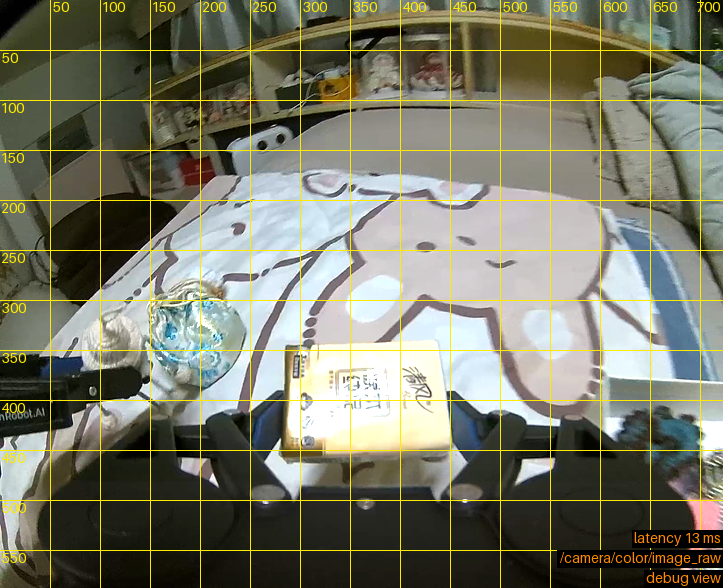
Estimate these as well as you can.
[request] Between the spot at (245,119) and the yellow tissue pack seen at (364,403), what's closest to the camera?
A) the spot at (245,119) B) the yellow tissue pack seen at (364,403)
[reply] B
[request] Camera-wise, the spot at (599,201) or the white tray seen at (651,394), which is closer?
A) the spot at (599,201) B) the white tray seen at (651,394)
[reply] B
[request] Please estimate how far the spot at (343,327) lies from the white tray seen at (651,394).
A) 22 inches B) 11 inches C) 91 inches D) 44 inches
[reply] B
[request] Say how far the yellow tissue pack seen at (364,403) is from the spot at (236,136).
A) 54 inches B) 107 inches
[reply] A
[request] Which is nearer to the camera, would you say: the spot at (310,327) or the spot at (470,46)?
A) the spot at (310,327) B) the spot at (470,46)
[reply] A
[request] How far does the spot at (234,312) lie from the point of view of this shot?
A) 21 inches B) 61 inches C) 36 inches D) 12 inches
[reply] D
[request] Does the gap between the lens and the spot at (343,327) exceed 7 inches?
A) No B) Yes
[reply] B
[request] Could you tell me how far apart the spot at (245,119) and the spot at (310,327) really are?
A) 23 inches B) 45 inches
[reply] B
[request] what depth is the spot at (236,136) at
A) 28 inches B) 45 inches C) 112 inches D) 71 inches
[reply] B
